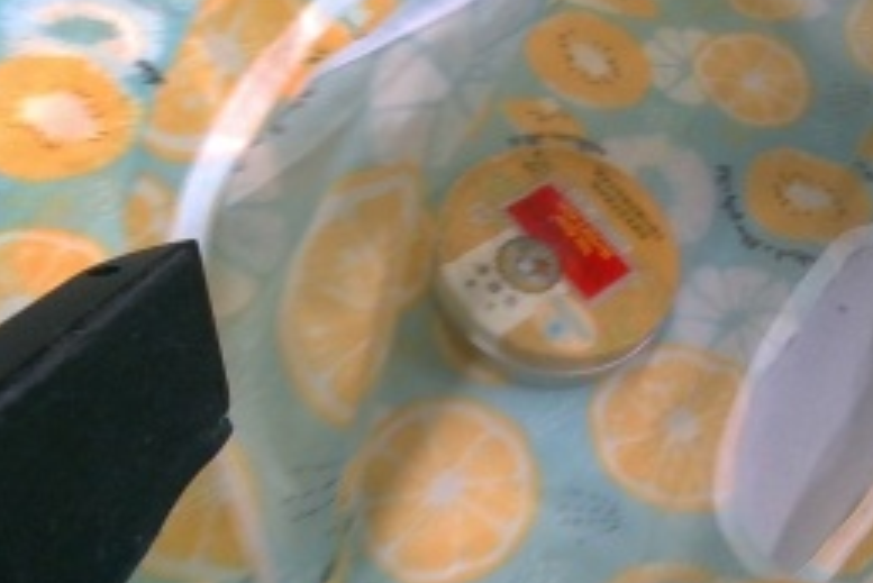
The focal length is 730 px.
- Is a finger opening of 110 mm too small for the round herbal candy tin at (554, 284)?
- no
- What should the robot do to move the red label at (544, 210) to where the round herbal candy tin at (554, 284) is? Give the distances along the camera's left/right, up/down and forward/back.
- 3 mm to the right; 22 mm down; 11 mm back
